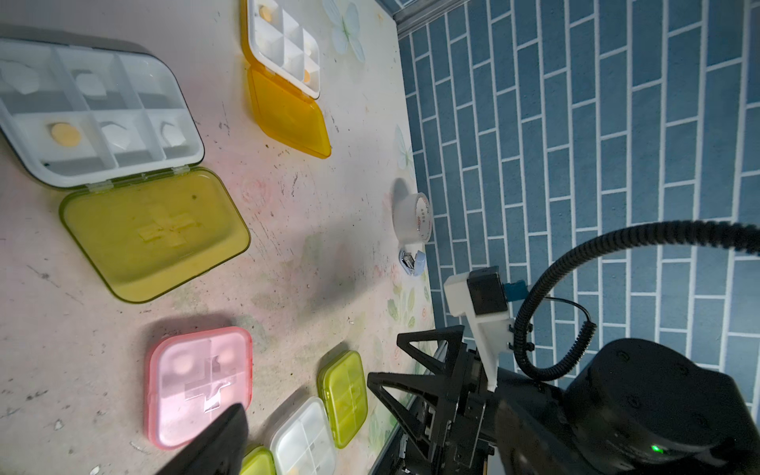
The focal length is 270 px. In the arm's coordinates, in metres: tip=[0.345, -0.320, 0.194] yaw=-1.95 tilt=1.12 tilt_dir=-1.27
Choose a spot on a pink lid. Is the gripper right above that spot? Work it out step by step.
Pink lid: pixel (199, 365)
Going straight down, the gripper lands at: (165, 353)
Offset right in the picture: about 0.022 m
Offset up in the picture: about -0.012 m
Picture right, in the arm's axes = (cos(yaw), sin(yaw)) = (cos(-1.95), sin(-1.95)) = (-0.370, -0.929)
Picture up, in the arm's axes = (-sin(yaw), cos(yaw)) = (0.929, -0.370)
Move = offset right * picture right + offset up * picture up = 0.022 * (-0.370, -0.929) + (-0.012) * (0.929, -0.370) = (-0.019, -0.016) m
New position = tip + move = (0.345, -0.320) + (-0.019, -0.016) = (0.326, -0.336) m
Distance to move = sqrt((-0.019)^2 + (-0.016)^2) = 0.025 m
Lined up (within 0.02 m)? 0.025 >= 0.02, so no
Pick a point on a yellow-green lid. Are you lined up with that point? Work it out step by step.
Yellow-green lid: pixel (341, 384)
Going straight down, the gripper lands at: (165, 353)
Offset right in the picture: about 0.190 m
Offset up in the picture: about -0.069 m
Picture right, in the arm's axes = (cos(yaw), sin(yaw)) = (cos(-1.95), sin(-1.95)) = (-0.370, -0.929)
Picture up, in the arm's axes = (-sin(yaw), cos(yaw)) = (0.929, -0.370)
Move = offset right * picture right + offset up * picture up = 0.190 * (-0.370, -0.929) + (-0.069) * (0.929, -0.370) = (-0.134, -0.151) m
New position = tip + move = (0.345, -0.320) + (-0.134, -0.151) = (0.211, -0.471) m
Distance to move = sqrt((-0.134)^2 + (-0.151)^2) = 0.202 m
Lined up (within 0.02 m)? 0.202 >= 0.02, so no
